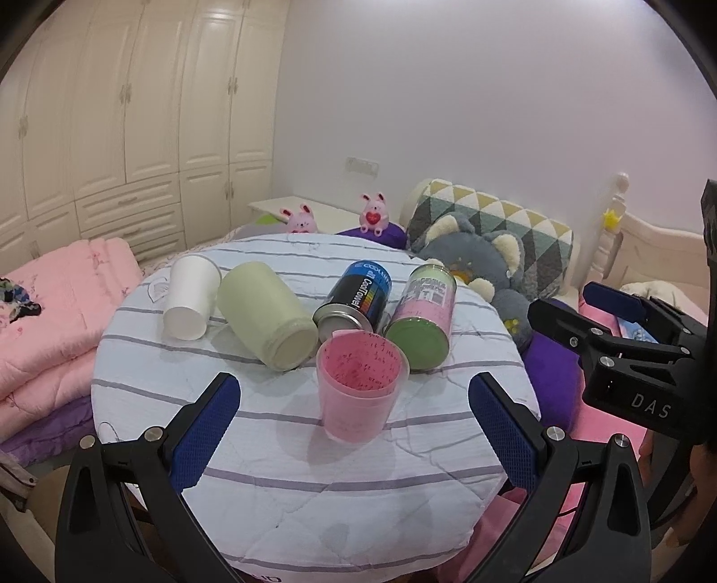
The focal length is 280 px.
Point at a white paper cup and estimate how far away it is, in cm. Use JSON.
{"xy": [195, 276], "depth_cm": 27.7}
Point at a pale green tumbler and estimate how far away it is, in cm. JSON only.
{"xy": [265, 314], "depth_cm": 23.9}
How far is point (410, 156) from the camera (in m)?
1.244
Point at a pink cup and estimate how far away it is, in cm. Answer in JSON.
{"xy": [362, 369], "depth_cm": 22.8}
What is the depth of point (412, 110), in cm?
112.7
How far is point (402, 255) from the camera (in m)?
0.520
